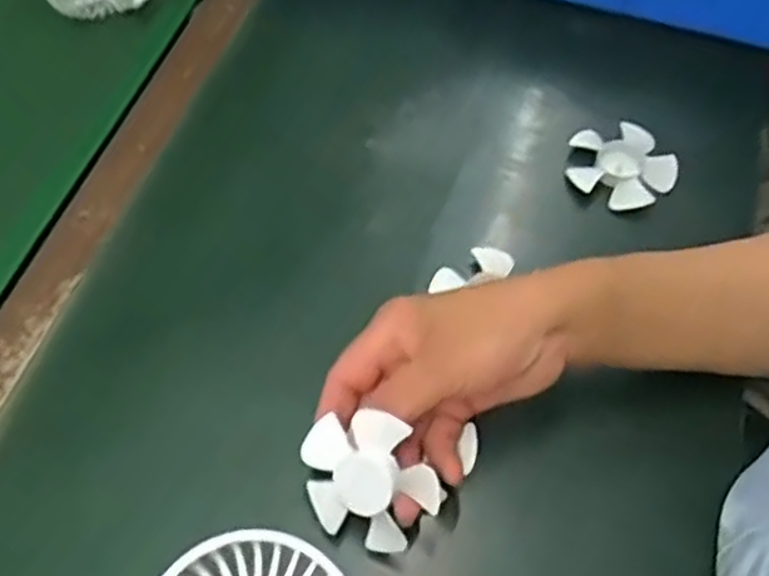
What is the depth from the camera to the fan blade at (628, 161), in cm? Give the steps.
Edge pixels: (564, 170), (678, 170)
Real span across the view: about 7.7 cm
Span in pixels = 678 - 564 = 114 px
Focal length: about 780 px
Distance from the camera = focal length * real span / span in pixels = 780 * 7.7 / 114 = 52.7 cm
